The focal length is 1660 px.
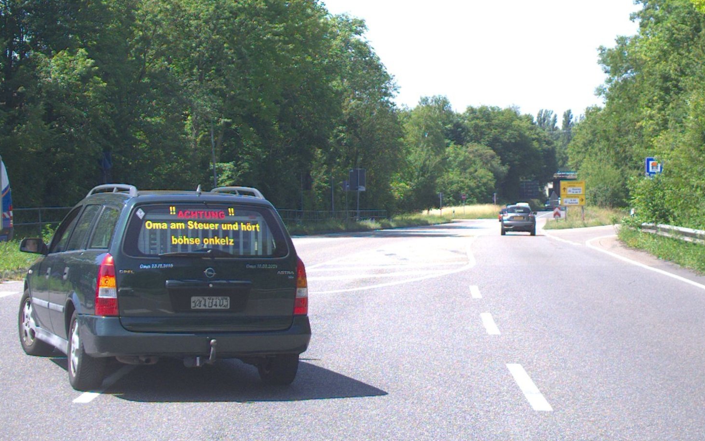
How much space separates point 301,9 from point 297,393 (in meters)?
64.0

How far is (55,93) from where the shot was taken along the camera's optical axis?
65230mm

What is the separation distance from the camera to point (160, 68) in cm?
7059

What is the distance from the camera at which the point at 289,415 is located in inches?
431

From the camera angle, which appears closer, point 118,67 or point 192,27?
point 118,67

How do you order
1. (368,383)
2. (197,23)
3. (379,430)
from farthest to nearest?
(197,23) > (368,383) > (379,430)

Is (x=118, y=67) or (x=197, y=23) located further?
(x=197, y=23)

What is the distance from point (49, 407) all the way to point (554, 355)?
550 centimetres

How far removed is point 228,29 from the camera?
74.2 m

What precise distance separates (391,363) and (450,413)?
9.79ft

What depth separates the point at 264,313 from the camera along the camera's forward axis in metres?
11.5

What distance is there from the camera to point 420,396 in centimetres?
1196

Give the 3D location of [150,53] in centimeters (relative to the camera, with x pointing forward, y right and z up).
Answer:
(7011, -853, 704)

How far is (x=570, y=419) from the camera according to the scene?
1083 cm

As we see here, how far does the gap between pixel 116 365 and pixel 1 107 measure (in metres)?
43.3

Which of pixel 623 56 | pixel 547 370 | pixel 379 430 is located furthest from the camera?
pixel 623 56

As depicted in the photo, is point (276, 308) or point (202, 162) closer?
point (276, 308)

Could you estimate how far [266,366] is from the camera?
12.2 m

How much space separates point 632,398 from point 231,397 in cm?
289

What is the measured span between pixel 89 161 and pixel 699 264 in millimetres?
32311

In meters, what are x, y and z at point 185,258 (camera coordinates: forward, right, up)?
(11.68, -1.18, -0.26)

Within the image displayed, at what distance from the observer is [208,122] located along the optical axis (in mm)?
74091

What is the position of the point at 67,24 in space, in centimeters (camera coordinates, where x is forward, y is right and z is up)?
(6205, -1064, 726)
